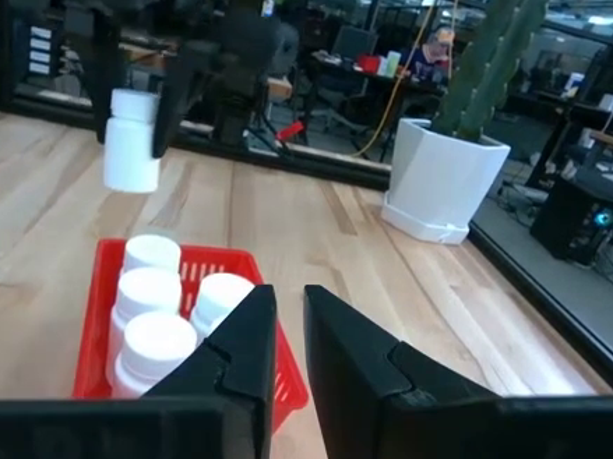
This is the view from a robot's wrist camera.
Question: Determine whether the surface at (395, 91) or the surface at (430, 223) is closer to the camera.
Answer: The surface at (430, 223)

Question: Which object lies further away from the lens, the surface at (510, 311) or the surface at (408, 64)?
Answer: The surface at (408, 64)

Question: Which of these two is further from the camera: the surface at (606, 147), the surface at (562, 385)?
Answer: The surface at (606, 147)

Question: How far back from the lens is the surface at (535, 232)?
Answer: 347 cm

